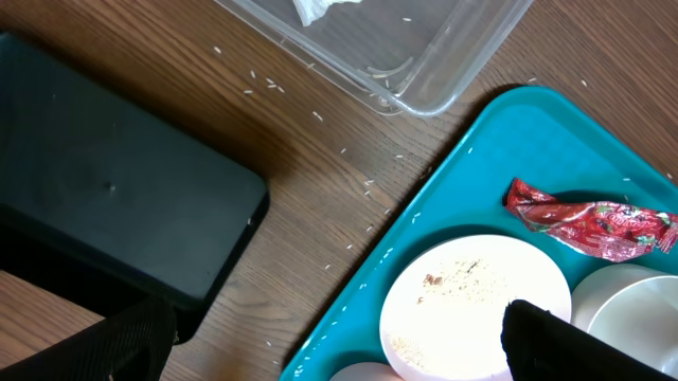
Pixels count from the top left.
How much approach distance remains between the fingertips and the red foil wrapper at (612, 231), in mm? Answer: 182 millimeters.
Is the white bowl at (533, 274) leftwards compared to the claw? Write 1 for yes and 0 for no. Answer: 0
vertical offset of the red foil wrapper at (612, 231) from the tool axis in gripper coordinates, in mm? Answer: Down by 90 millimeters.
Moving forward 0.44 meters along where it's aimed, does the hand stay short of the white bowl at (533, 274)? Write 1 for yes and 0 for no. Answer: 0
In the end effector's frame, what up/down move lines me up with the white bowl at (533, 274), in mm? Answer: Down by 144 millimeters.
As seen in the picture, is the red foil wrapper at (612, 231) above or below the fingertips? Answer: Above.
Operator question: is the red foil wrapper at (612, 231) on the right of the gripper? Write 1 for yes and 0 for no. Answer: 1
